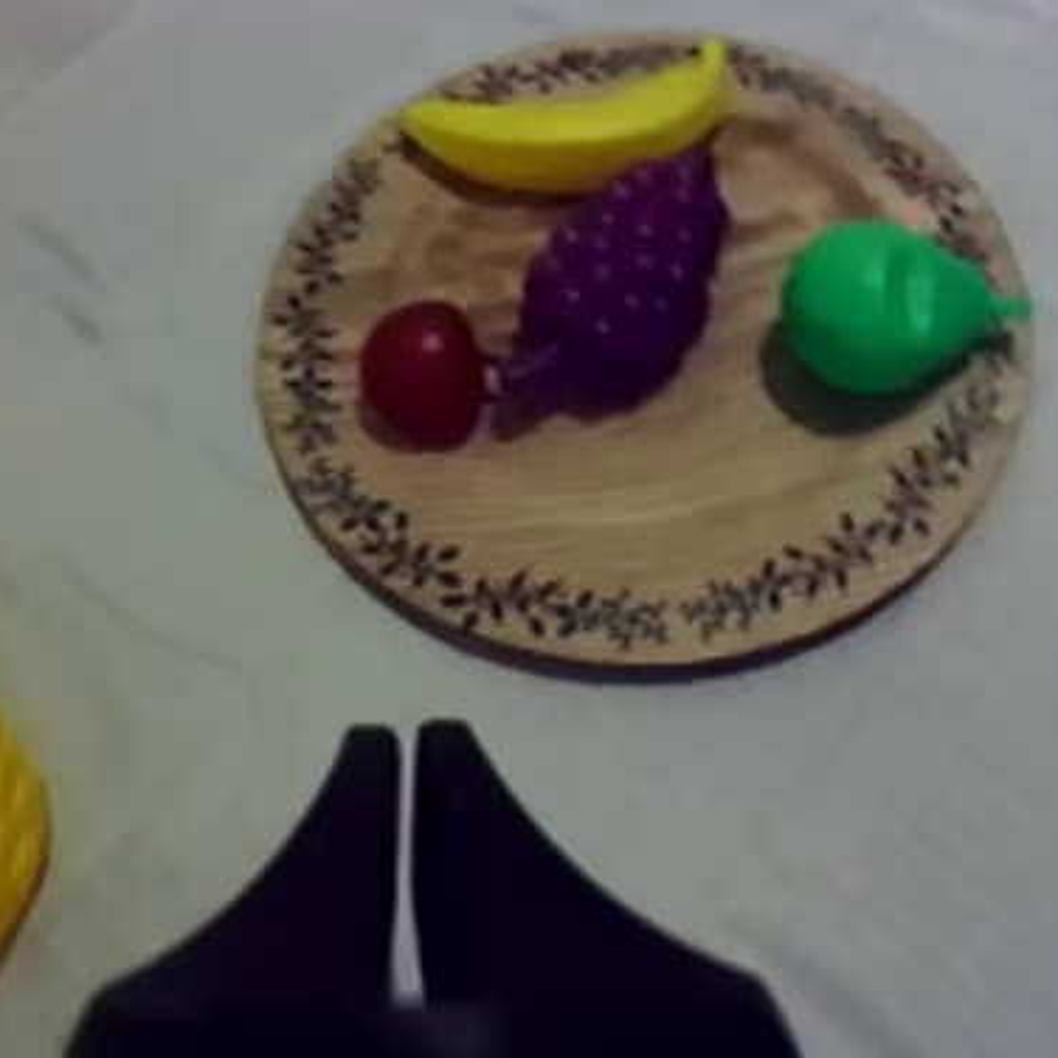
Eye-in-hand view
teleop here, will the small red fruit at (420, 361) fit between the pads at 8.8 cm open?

yep

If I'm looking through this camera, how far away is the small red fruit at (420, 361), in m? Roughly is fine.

0.40 m

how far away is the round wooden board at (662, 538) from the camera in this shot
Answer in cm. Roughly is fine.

39 cm

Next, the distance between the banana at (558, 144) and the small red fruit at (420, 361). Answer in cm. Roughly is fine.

13 cm

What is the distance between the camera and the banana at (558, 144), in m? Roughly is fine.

0.44 m

